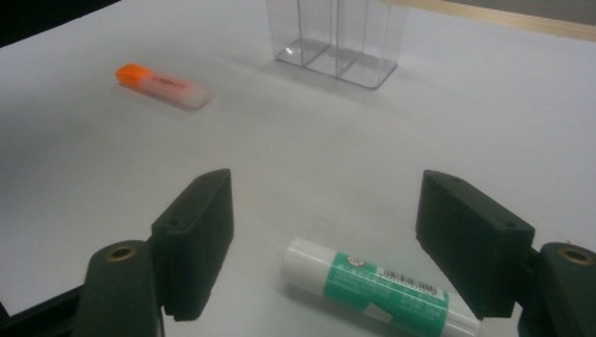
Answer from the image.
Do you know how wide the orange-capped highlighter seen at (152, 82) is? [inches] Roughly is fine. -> 1
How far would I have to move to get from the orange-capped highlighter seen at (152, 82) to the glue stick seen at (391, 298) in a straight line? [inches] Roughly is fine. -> 12
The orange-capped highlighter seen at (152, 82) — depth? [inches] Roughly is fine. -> 12
